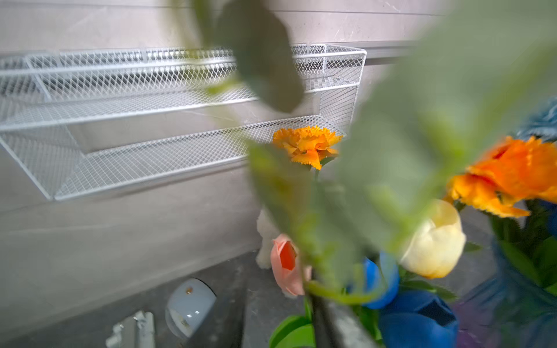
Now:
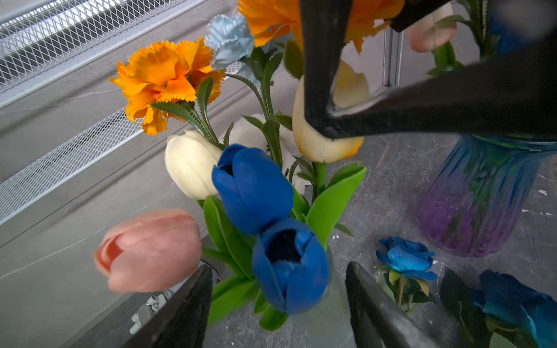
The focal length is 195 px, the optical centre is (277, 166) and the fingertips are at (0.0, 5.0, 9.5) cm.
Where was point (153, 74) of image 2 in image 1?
[302, 145]
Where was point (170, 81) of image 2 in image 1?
[308, 151]
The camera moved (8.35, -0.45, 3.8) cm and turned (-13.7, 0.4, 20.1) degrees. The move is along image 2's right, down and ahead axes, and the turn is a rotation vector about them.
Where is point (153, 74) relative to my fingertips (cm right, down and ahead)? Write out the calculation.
Match in image 1: (302, 145)
Lens distortion: small
With the camera's turn undone = (302, 145) rotated by (13.7, -0.4, -20.1) degrees = (284, 89)
Shift in x = 284 - 153 = 131 px
Pixels from centre = 284 - 277 = 7 px
Depth = (focal length * move right - pixels from centre * move ahead) / shift = (195 * 8.35 - 7 * 3.8) / 131 = (1628.25 - 26.6) / 131 = 1601.65 / 131 = 12.2 cm
Right of the camera ≈ -7.8 cm
Down from the camera ≈ -5.4 cm
From the fingertips = (right, down, depth) - fingertips = (-7.8, -5.4, 12.2) - (0.0, 5.0, 9.5) = (-7.8, -10.4, 2.7) cm
Between the fingers? no
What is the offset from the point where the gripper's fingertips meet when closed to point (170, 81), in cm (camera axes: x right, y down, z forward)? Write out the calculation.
Match in image 1: (308, 151)
Lens distortion: small
With the camera's turn undone = (308, 151) rotated by (13.7, -0.4, -20.1) degrees = (292, 93)
Shift in x = 292 - 170 = 122 px
Pixels from centre = 292 - 277 = 15 px
Depth = (focal length * move right - pixels from centre * move ahead) / shift = (195 * 8.35 - 15 * 3.8) / 122 = (1628.25 - 57) / 122 = 1571.25 / 122 = 12.9 cm
Right of the camera ≈ -7.1 cm
Down from the camera ≈ -5.3 cm
From the fingertips = (right, down, depth) - fingertips = (-7.1, -5.3, 12.9) - (0.0, 5.0, 9.5) = (-7.1, -10.3, 3.4) cm
Between the fingers? no
